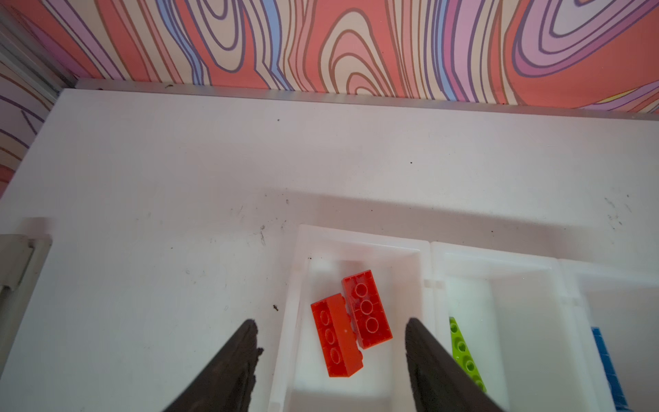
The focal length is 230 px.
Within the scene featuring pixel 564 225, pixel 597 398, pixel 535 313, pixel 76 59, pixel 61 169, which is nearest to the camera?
pixel 597 398

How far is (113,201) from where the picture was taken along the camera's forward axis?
0.283 m

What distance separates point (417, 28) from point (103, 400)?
0.527 meters

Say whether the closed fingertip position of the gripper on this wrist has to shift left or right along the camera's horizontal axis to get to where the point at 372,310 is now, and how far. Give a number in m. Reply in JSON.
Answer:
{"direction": "right", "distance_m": 0.042}

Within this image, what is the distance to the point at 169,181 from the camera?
29.9 centimetres

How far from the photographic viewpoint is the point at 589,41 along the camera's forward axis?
340 mm

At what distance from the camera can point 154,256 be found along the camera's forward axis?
262mm

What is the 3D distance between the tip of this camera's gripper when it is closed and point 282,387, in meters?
0.103

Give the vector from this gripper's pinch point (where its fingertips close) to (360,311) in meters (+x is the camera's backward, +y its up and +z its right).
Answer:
(-0.142, -0.054, 0.030)

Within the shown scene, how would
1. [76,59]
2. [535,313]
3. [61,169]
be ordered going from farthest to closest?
[76,59] → [61,169] → [535,313]

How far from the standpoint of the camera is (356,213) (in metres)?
0.302

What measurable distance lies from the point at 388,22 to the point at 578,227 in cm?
37.5

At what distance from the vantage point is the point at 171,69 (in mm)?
364

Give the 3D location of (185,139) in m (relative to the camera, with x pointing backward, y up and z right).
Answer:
(-0.324, 0.081, -0.206)

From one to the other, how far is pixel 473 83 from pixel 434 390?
1.505ft

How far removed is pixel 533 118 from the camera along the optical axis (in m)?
0.398

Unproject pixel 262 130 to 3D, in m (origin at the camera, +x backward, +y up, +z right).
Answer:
(-0.341, 0.098, -0.102)

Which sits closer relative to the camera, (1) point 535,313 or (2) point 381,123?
(1) point 535,313

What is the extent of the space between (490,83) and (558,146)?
0.146 metres

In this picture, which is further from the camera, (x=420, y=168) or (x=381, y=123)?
(x=381, y=123)

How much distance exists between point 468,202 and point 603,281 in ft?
0.467

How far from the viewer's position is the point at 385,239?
208mm

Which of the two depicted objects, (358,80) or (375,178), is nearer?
(375,178)

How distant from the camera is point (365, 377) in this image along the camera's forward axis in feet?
0.759

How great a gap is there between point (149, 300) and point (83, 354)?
0.213 feet

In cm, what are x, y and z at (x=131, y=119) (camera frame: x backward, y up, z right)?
(-33.0, 10.9, -28.7)

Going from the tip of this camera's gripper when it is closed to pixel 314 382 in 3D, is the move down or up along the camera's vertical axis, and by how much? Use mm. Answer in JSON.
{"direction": "down", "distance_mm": 115}
